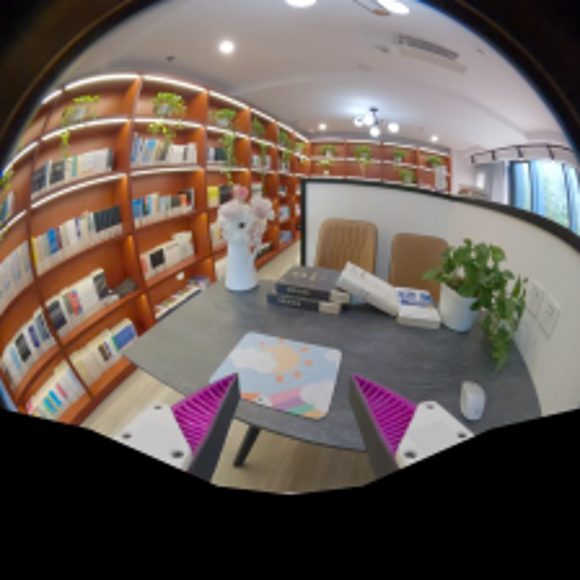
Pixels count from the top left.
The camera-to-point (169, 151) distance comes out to 4.8 ft.
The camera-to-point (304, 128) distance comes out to 11.9 ft.
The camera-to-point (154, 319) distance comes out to 4.9 ft.
